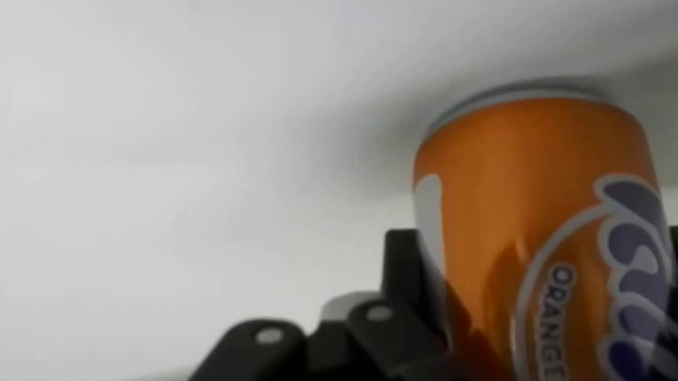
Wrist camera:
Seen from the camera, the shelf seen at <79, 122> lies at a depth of 15.1 centimetres.
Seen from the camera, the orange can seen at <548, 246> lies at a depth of 13.0 centimetres.
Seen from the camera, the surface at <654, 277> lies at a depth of 12.9 centimetres.
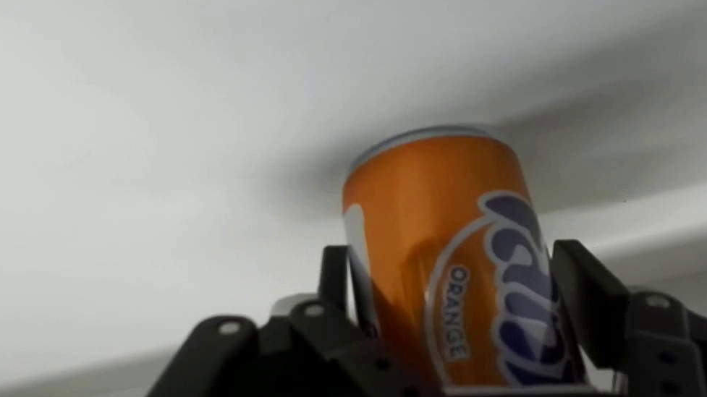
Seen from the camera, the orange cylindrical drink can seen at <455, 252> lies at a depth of 13.3 centimetres.
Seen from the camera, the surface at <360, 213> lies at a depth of 15.3 centimetres.
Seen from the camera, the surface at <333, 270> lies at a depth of 14.7 centimetres.
